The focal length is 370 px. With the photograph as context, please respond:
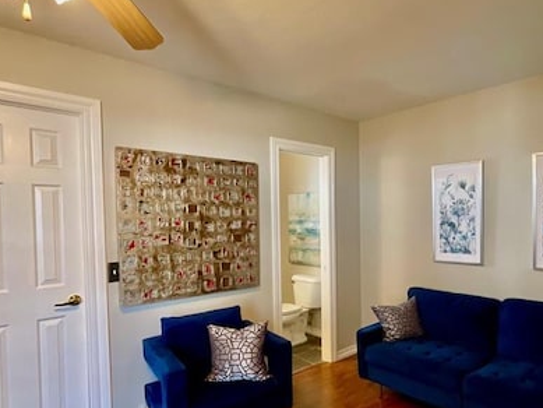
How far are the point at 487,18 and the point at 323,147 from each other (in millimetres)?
1905

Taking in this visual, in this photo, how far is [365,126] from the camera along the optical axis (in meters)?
3.93

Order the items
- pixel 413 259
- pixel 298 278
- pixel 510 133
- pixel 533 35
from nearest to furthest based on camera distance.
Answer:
pixel 533 35
pixel 510 133
pixel 413 259
pixel 298 278

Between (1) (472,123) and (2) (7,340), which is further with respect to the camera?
(1) (472,123)

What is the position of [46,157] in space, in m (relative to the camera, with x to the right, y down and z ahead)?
(-1.26, -0.26, 2.40)

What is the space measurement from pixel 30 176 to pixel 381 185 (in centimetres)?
284

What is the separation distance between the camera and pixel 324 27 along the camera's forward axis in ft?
6.79

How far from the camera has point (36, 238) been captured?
235 centimetres

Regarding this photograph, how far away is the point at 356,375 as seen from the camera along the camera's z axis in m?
3.25

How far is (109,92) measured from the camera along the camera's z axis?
2.59 metres

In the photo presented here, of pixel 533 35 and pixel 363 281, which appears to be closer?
pixel 533 35

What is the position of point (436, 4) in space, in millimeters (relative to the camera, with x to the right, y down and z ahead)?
(814, -963, 1789)

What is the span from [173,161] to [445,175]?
2.23 metres

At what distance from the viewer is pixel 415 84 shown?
2836 mm

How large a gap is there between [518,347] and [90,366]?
2819mm

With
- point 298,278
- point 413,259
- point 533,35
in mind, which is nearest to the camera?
point 533,35

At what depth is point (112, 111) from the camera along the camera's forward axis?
8.50 ft

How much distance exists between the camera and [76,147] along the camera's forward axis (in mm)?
2494

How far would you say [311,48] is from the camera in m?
2.33

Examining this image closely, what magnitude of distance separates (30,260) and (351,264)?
2.66 m

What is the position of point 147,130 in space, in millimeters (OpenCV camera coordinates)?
(-797, -478, 2703)

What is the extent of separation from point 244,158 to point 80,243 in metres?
1.30

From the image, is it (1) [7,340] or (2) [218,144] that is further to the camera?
(2) [218,144]
